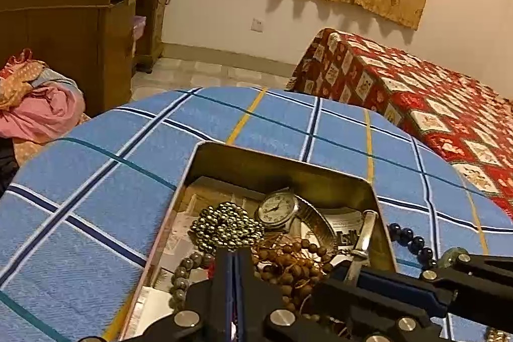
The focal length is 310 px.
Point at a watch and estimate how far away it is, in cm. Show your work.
Location: (276, 212)
Opposite edges: (260, 203), (332, 229)
Span in the image = sqrt((332 - 260)^2 + (229 - 203)^2) = 77 px
True span ≈ 6.2 cm
Distance = focal length * true span / span in the image = 310 * 6.2 / 77 = 25.0 cm
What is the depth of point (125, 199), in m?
0.228
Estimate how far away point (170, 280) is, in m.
0.188
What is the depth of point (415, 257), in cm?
24.3
